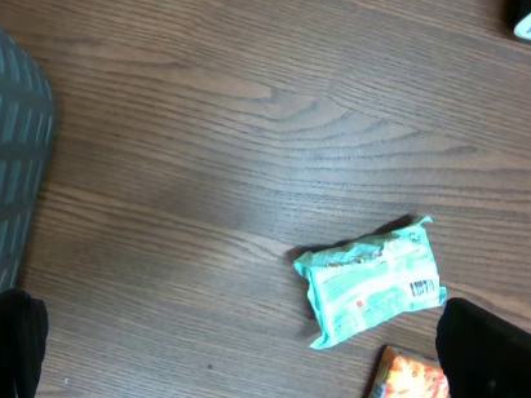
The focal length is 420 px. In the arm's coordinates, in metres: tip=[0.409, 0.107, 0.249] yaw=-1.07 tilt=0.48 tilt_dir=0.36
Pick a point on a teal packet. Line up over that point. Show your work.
Teal packet: pixel (371, 277)
Where the gripper would land: (215, 212)
Offset right in the picture ≈ 0.124 m
Offset up in the picture ≈ -0.048 m
Picture right, in the arm's axes = (cos(yaw), sin(yaw)) = (cos(-1.07), sin(-1.07)) = (0.480, -0.877)
Picture up, in the arm's axes = (-sin(yaw), cos(yaw)) = (0.877, 0.480)
Move = offset right × picture right + offset up × picture up = 0.124 × (0.480, -0.877) + (-0.048) × (0.877, 0.480) = (0.017, -0.132) m
Target = tip + move = (0.409, 0.107) + (0.017, -0.132) = (0.426, -0.025) m
Distance to move = √(0.017² + (-0.132)²) = 0.133 m
Already lined up (within 0.02 m)? 0.133 ≥ 0.02, so no
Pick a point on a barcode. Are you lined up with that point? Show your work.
Barcode: pixel (423, 287)
Where the gripper would land: (215, 212)
Offset right in the picture ≈ 0.171 m
Offset up in the picture ≈ -0.059 m
Picture right, in the arm's axes = (cos(yaw), sin(yaw)) = (cos(-1.07), sin(-1.07)) = (0.480, -0.877)
Picture up, in the arm's axes = (-sin(yaw), cos(yaw)) = (0.877, 0.480)
Move = offset right × picture right + offset up × picture up = 0.171 × (0.480, -0.877) + (-0.059) × (0.877, 0.480) = (0.030, -0.178) m
Target = tip + move = (0.409, 0.107) + (0.030, -0.178) = (0.439, -0.071) m
Distance to move = √(0.030² + (-0.178)²) = 0.181 m
Lined up (within 0.02 m)? 0.181 ≥ 0.02, so no
